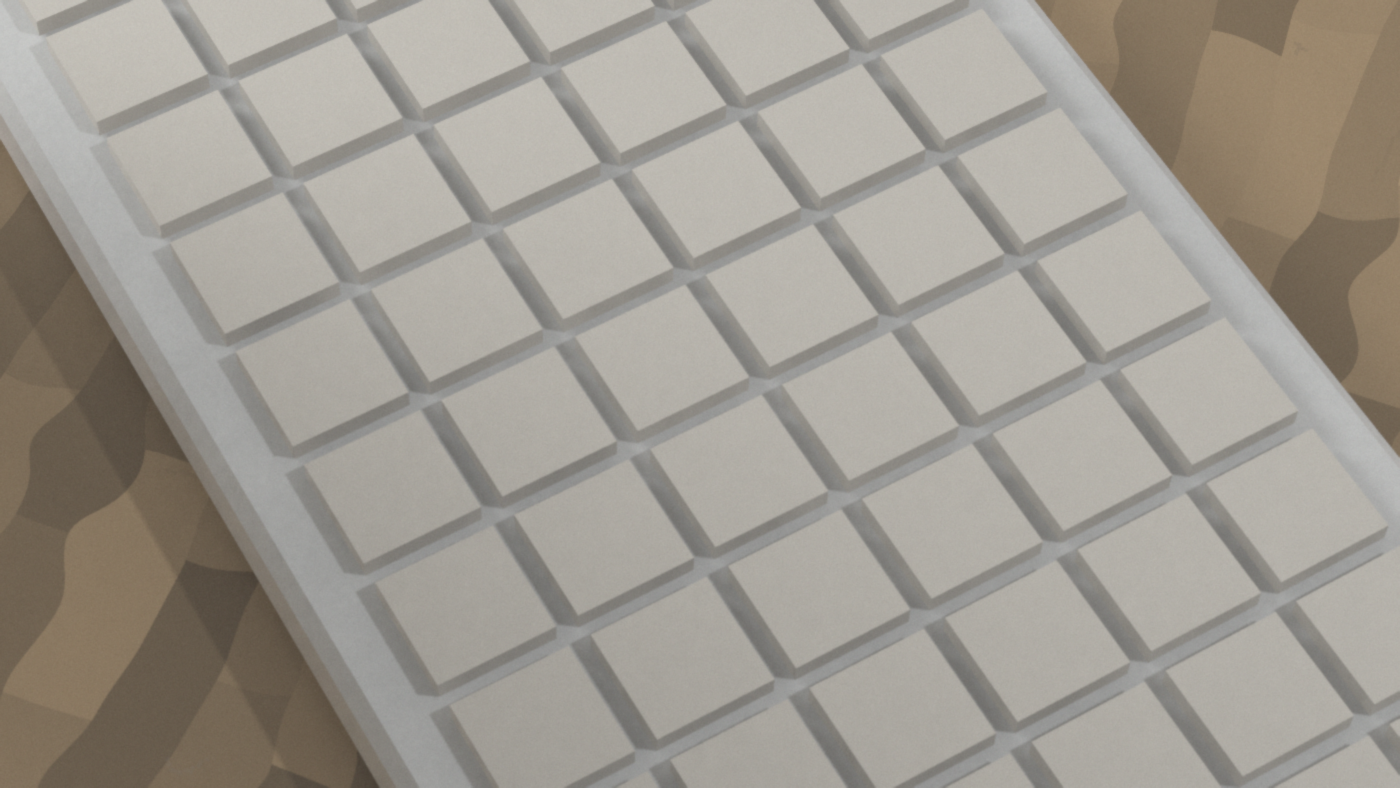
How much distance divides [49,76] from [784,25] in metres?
0.098

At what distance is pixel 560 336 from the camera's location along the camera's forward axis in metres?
0.439

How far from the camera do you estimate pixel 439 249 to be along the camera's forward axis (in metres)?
0.446

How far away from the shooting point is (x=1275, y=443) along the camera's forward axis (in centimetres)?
43.2

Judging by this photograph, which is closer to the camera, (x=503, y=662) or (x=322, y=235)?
(x=503, y=662)

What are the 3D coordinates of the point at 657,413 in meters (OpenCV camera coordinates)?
(-0.005, 0.002, 0.430)

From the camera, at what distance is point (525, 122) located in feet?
1.487

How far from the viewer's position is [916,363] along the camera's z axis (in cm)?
43.8

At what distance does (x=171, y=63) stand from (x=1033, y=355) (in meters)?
0.120

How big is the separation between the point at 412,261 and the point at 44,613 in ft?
0.211

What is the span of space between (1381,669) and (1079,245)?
0.069m

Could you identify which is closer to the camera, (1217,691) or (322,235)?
(1217,691)

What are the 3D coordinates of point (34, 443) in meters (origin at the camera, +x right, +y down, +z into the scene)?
(-0.086, 0.006, 0.446)

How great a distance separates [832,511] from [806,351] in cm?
2.2

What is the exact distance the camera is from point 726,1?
0.465 metres

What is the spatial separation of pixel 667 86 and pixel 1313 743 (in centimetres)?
12.2

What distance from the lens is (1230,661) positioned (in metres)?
0.412

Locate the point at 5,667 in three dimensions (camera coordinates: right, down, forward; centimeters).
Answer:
(-8.6, 3.4, 42.8)

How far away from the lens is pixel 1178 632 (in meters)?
0.414

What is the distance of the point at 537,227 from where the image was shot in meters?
0.444
